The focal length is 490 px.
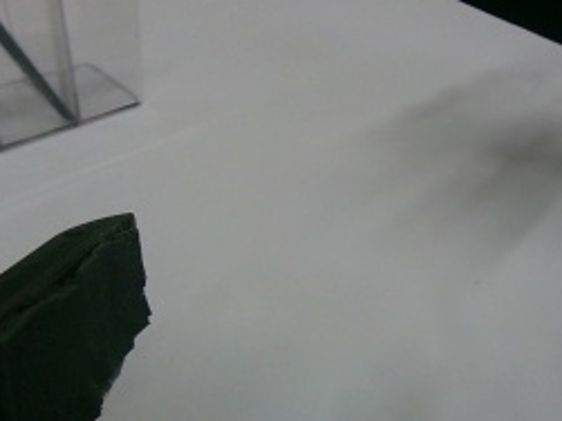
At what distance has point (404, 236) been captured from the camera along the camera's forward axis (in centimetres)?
24.9

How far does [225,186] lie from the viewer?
25.9 cm

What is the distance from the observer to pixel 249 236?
0.23 metres

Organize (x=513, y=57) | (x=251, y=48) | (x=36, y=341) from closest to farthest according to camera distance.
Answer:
(x=36, y=341) < (x=251, y=48) < (x=513, y=57)

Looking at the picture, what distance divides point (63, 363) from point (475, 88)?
399 mm

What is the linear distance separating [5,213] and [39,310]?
0.605ft

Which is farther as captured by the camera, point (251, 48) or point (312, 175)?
point (251, 48)

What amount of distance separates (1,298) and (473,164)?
11.62 inches

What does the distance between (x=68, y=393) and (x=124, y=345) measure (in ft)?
0.05

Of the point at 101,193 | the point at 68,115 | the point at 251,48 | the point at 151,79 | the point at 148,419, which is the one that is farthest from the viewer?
the point at 251,48

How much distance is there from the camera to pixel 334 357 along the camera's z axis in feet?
0.63

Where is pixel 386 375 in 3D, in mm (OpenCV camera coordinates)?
(42, 65, 188)

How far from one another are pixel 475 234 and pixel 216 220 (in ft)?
0.46

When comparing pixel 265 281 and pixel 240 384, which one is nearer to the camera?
pixel 240 384

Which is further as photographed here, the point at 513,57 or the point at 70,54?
the point at 513,57

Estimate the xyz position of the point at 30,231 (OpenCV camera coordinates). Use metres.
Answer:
(-0.106, 0.009, 0.220)

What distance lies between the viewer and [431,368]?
0.631 feet

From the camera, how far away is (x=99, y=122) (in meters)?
0.29

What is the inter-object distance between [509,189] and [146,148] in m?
0.22

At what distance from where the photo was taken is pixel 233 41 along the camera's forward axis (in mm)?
388

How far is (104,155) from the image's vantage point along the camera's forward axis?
265 millimetres

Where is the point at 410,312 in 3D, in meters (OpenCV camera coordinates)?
(0.058, 0.046, 0.213)

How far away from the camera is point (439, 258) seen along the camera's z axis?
0.789 feet
